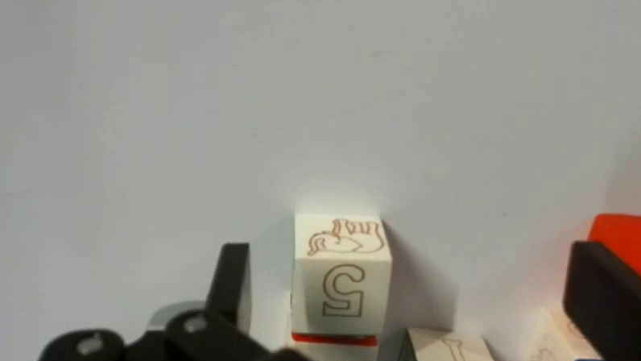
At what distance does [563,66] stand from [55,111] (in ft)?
0.533

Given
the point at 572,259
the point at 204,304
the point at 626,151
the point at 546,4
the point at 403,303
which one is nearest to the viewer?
the point at 204,304

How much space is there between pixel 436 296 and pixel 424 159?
5.6cm

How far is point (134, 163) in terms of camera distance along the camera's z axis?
0.643 feet

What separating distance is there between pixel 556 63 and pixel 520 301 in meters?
0.091

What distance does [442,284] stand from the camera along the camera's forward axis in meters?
0.221

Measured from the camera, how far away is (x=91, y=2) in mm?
174

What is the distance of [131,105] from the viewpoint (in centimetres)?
18.8

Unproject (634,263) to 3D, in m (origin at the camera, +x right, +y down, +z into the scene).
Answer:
(0.101, 0.027, 0.194)

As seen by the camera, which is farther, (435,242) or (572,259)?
(435,242)

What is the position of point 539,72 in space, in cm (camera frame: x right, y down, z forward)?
(6.9, -3.4, 19.1)

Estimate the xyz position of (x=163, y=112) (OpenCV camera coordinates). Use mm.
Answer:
(-51, -22, 189)

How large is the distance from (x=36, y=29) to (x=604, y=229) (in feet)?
0.645

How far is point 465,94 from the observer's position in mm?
192

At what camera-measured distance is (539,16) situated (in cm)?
18.4

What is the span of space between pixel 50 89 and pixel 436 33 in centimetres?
12.2

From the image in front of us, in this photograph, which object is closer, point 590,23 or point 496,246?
point 590,23

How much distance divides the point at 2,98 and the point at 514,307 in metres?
0.195

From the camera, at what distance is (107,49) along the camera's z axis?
180 mm

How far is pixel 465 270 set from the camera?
8.65 inches

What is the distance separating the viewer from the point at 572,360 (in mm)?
202

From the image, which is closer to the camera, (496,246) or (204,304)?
(204,304)

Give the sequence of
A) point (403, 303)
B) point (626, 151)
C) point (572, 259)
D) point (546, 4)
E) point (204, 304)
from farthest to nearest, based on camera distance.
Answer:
point (403, 303)
point (626, 151)
point (546, 4)
point (572, 259)
point (204, 304)
